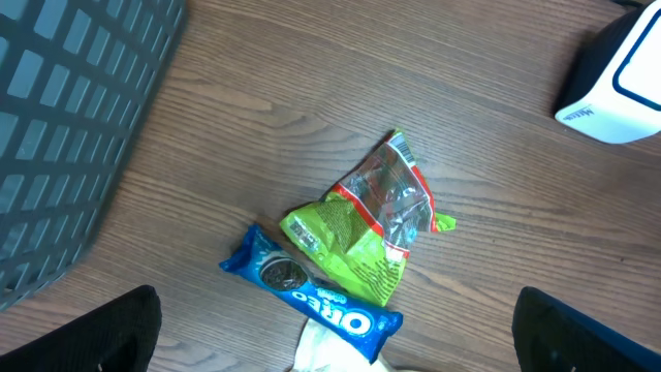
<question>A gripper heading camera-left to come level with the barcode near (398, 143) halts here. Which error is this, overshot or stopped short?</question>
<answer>Overshot.</answer>
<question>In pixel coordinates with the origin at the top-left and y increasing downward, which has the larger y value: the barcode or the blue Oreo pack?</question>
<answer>The blue Oreo pack.</answer>
